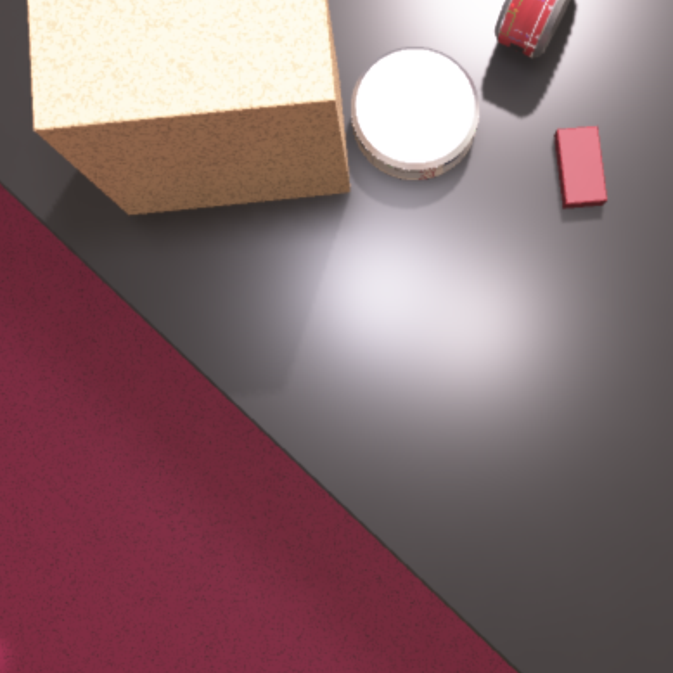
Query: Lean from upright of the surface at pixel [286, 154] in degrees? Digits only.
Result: 0
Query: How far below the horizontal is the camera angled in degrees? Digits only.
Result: 83
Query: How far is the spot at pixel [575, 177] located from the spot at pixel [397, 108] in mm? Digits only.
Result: 127
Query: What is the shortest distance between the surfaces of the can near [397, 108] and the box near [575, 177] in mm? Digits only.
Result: 54
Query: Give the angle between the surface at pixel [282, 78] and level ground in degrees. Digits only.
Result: 0
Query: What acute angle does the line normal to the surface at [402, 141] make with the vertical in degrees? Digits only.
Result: 0
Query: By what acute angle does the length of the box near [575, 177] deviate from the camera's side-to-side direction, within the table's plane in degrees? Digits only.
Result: 85
